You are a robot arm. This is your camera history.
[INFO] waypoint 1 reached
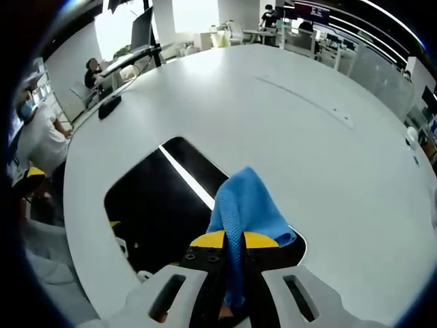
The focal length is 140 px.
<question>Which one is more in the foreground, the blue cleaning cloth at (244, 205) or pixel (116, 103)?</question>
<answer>the blue cleaning cloth at (244, 205)</answer>
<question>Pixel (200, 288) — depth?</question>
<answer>~4.7 centimetres</answer>
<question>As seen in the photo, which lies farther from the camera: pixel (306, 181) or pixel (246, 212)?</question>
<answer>pixel (306, 181)</answer>
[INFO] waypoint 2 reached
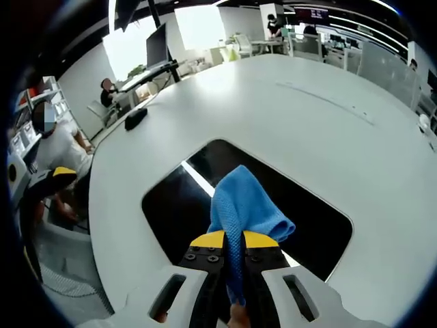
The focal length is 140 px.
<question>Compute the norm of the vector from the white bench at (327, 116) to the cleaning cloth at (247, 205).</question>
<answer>~24.5 centimetres</answer>
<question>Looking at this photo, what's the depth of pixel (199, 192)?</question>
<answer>~16.8 centimetres</answer>
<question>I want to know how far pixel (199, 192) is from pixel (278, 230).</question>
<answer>~10.1 centimetres</answer>
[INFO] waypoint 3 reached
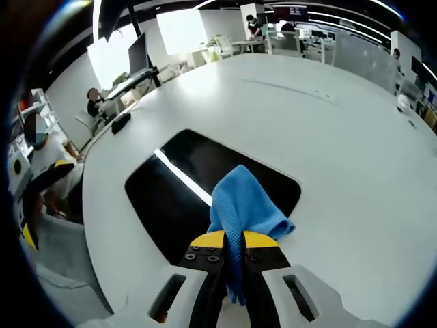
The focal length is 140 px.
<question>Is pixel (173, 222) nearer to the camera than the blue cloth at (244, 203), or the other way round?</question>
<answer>the blue cloth at (244, 203)</answer>
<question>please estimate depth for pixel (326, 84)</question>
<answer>~32.7 centimetres</answer>
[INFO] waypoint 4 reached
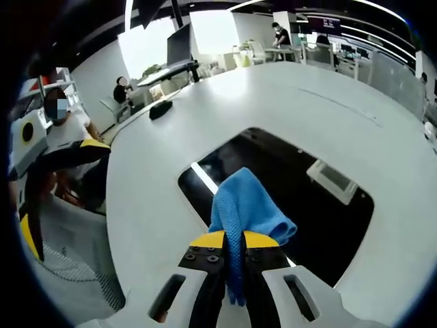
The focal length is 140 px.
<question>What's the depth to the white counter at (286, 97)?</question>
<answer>~32.4 centimetres</answer>
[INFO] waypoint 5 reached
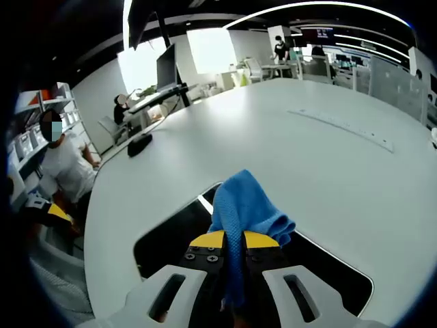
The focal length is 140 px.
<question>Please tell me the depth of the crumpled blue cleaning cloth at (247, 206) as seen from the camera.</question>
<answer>~12.2 centimetres</answer>
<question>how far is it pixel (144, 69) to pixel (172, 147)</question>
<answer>~442.4 centimetres</answer>
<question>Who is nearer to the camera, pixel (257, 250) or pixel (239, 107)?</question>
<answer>pixel (257, 250)</answer>
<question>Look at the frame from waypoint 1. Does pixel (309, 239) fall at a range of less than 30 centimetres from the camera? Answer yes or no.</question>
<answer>yes</answer>
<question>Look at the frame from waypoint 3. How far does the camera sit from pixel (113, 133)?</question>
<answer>~37.3 centimetres</answer>
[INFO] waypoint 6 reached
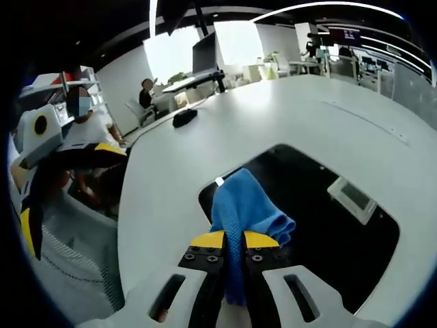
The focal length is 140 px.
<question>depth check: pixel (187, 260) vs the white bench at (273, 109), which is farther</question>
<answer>the white bench at (273, 109)</answer>
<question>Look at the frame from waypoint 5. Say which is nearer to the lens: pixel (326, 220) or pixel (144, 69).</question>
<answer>pixel (326, 220)</answer>
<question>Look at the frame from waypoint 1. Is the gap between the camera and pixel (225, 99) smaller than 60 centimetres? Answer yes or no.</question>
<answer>yes</answer>
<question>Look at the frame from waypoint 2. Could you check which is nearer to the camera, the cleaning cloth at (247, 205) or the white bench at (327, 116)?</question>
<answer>the cleaning cloth</answer>
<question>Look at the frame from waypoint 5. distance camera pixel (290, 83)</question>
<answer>~64.8 centimetres</answer>
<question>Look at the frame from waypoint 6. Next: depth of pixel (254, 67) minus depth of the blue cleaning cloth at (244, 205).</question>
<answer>~355.8 centimetres</answer>
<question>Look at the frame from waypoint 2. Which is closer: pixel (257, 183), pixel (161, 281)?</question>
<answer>pixel (161, 281)</answer>
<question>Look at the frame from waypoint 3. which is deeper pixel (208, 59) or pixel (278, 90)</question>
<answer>pixel (208, 59)</answer>
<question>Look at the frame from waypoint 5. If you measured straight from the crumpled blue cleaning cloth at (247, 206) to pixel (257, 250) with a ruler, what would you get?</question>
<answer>~4.8 centimetres</answer>
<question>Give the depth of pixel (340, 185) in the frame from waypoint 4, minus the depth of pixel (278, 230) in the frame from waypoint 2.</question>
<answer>2.7 centimetres</answer>
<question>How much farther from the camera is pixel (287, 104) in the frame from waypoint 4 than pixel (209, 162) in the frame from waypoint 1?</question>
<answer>11.5 centimetres</answer>
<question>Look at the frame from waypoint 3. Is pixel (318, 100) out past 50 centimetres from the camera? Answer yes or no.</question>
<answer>no</answer>
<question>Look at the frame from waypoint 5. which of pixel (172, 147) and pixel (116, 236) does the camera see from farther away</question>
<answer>pixel (172, 147)</answer>
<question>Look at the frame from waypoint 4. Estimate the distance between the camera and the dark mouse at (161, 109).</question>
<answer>~38.9 centimetres</answer>
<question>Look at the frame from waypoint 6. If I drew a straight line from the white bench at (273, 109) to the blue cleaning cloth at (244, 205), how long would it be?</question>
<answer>~30.0 centimetres</answer>
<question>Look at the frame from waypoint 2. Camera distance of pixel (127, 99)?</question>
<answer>~178.4 centimetres</answer>
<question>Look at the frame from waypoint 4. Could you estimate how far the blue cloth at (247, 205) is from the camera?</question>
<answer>~12.0 centimetres</answer>
